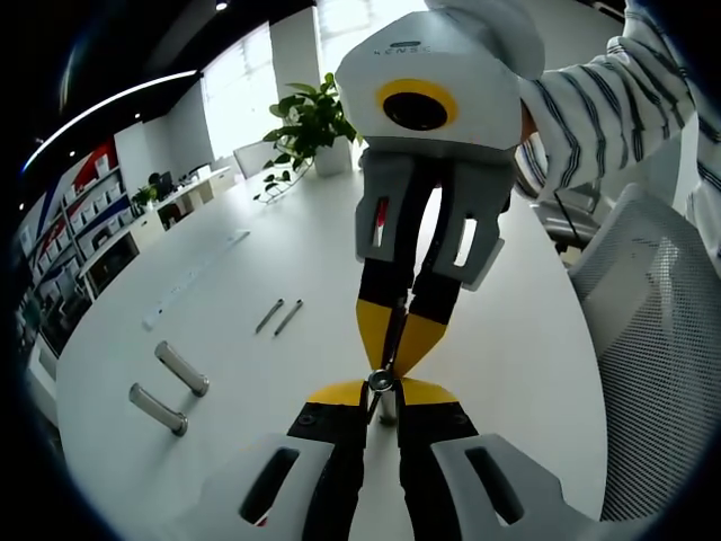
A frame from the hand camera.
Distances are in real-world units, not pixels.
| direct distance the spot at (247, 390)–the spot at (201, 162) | 188 in |
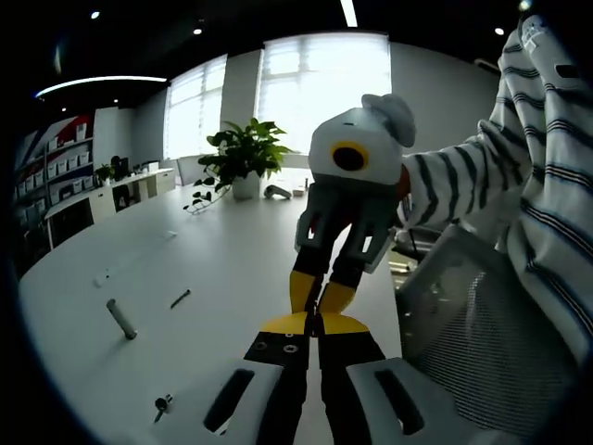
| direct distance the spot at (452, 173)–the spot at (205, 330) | 16 in |
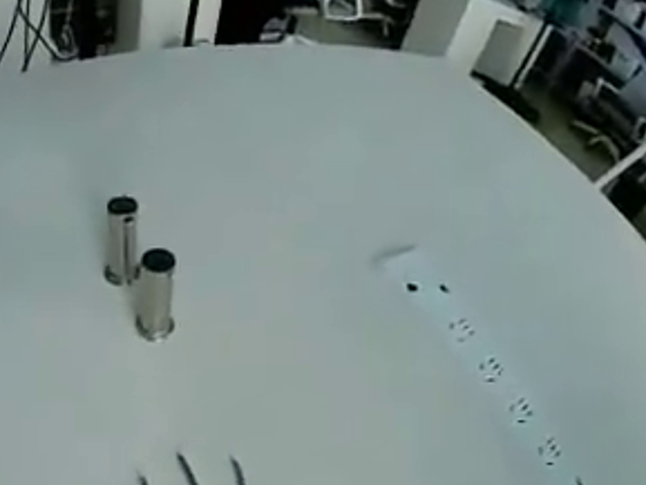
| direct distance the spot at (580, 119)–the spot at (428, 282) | 183 in |
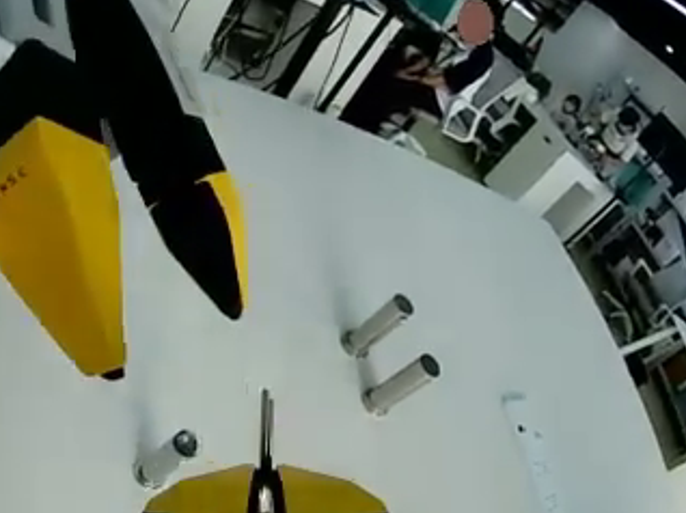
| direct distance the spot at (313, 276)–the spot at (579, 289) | 30 in |
